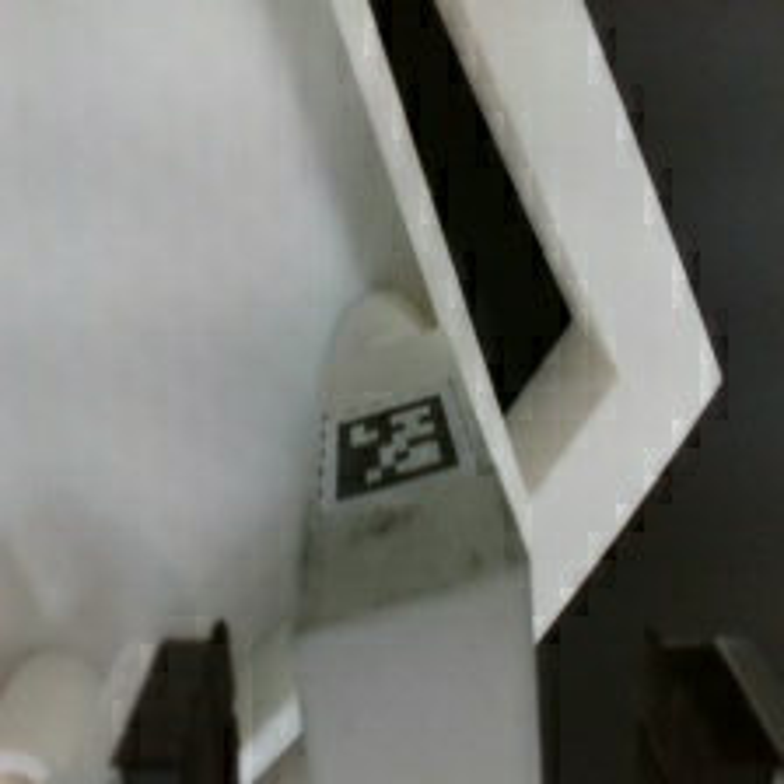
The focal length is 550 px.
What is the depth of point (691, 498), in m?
0.17
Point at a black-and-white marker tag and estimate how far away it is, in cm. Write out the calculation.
Position in the image: (421, 435)
Edge pixels: (323, 465), (465, 426)
Span in pixels = √((465 − 323)² + (465 − 426)²) = 147 px
True span ≈ 2.5 cm
Depth = focal length × true span / span in pixels = 550 × 2.5 / 147 = 9.4 cm
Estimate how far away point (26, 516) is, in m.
0.15
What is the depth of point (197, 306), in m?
0.15
